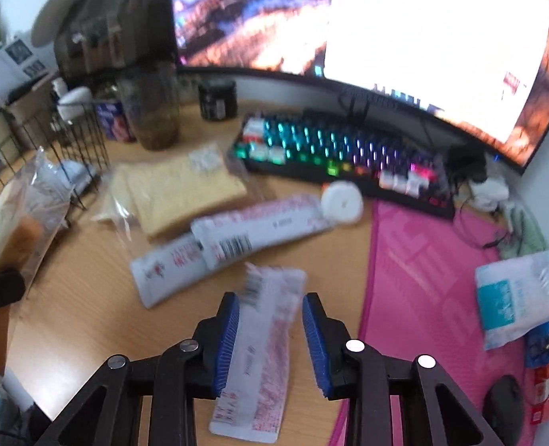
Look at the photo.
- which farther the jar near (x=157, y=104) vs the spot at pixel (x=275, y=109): the spot at pixel (x=275, y=109)
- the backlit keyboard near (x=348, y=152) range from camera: 29.9 cm
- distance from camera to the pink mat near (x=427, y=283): 21.7 cm
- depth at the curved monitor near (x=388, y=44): 19.7 cm
